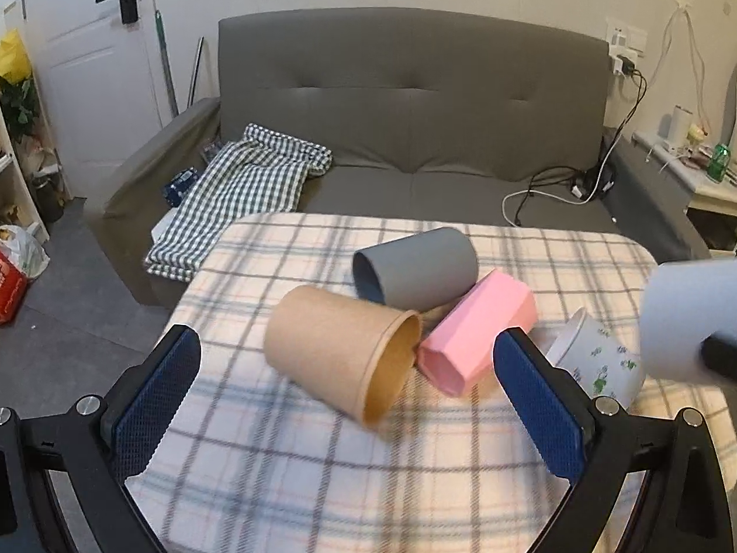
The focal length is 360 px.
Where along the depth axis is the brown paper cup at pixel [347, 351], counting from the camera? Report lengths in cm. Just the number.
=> 20.9
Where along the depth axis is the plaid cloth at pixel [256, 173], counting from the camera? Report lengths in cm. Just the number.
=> 85.6
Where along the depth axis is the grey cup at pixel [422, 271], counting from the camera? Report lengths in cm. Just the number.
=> 29.0
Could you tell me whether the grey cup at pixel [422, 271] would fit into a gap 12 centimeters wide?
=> Yes.
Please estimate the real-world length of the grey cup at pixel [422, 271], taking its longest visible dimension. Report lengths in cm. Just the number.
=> 11.3
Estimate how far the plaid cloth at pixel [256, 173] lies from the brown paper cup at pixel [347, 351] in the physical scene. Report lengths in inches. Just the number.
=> 28.1
